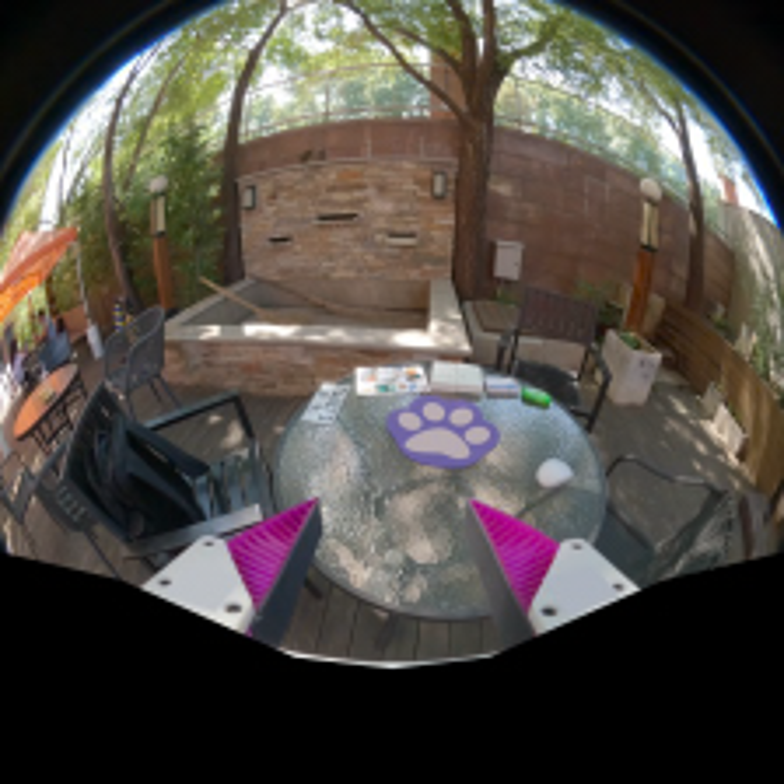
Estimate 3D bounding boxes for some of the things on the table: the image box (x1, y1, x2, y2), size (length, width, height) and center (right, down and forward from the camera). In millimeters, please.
1. white computer mouse: [536, 458, 574, 486]; [83, 46, 35]; [347, 181, 577] mm

